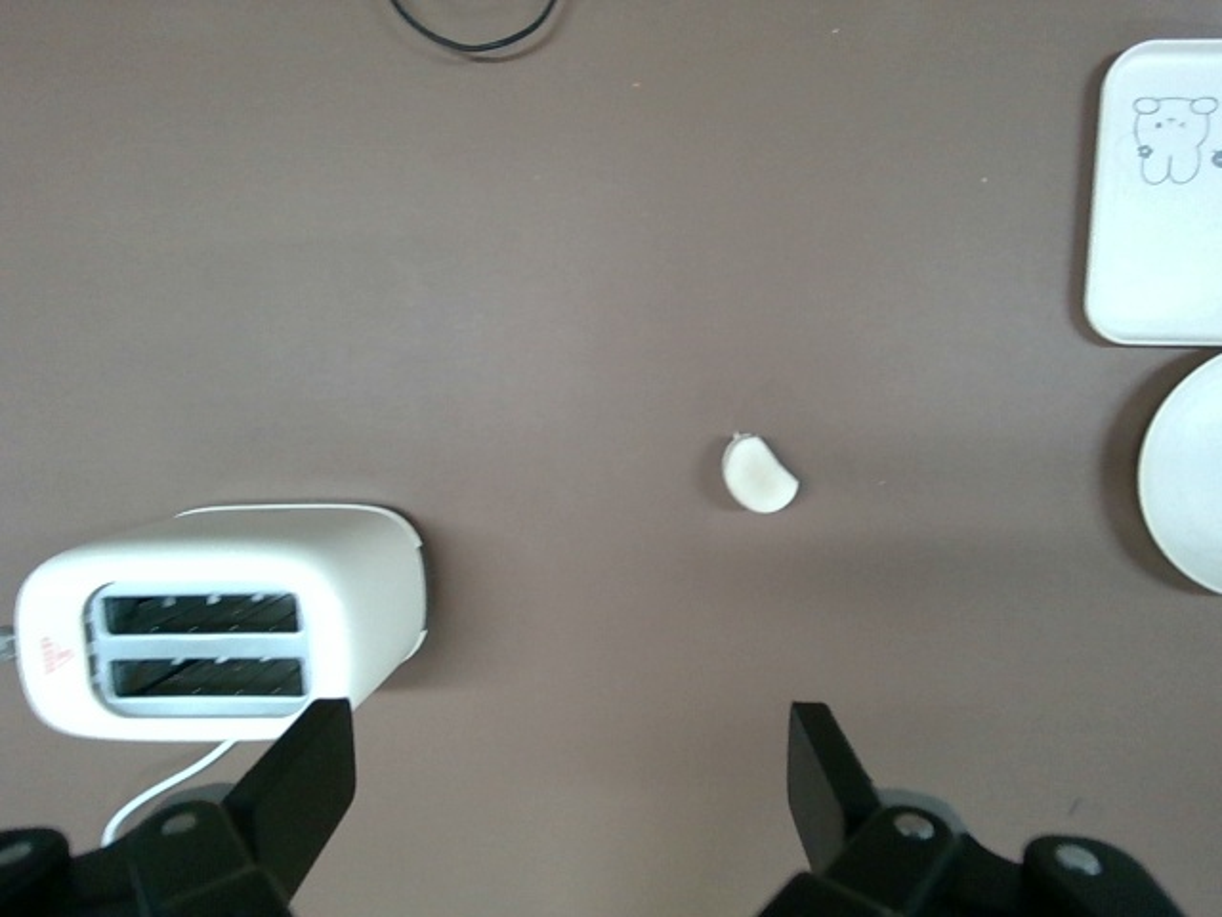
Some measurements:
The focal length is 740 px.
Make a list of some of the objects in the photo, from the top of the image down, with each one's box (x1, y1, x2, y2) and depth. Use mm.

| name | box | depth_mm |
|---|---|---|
| white rectangular tray | [1086, 40, 1222, 346] | 567 |
| white toaster | [15, 504, 426, 741] | 438 |

